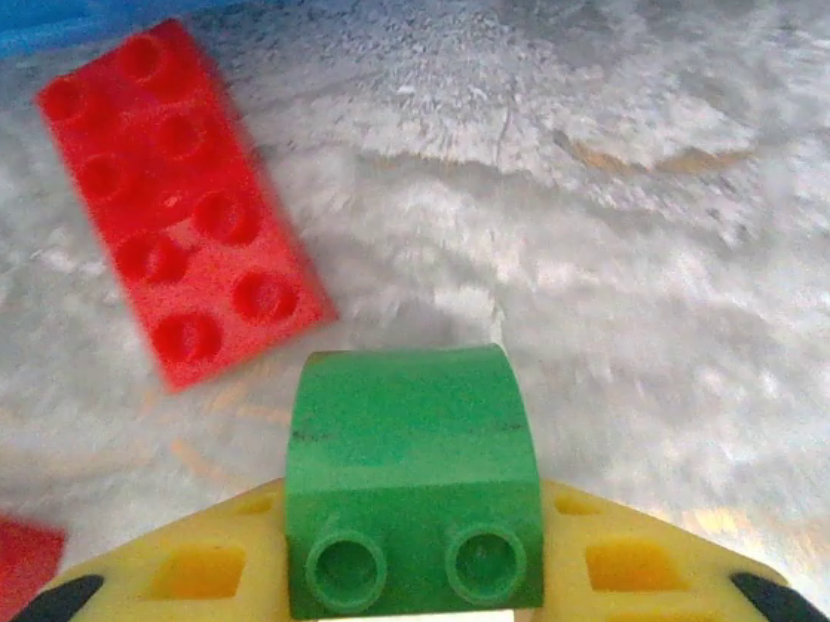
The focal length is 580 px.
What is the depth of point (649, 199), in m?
0.119
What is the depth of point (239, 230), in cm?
10.5
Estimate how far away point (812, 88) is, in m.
0.117
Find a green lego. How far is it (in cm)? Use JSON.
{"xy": [415, 490], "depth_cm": 7.6}
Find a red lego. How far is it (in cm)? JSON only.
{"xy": [210, 260], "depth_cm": 10.7}
